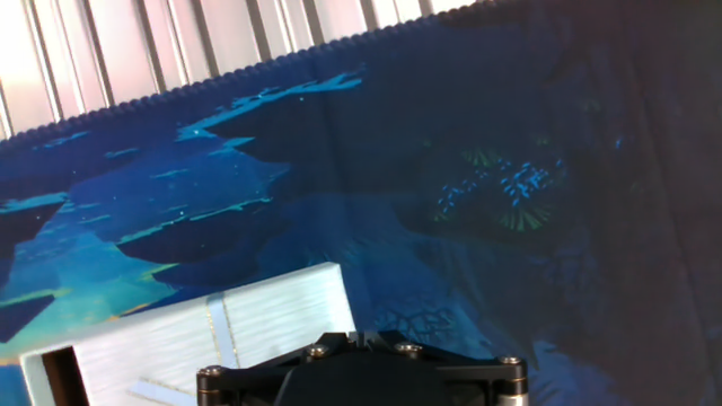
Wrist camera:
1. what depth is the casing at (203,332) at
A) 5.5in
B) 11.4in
B
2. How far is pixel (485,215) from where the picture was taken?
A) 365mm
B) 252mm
A
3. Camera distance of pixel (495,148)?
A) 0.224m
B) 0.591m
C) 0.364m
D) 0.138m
C
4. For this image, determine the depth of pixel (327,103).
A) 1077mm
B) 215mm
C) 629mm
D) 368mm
D
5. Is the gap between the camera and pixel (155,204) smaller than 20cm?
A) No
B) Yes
A
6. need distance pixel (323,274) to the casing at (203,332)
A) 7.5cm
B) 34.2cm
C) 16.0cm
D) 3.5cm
A
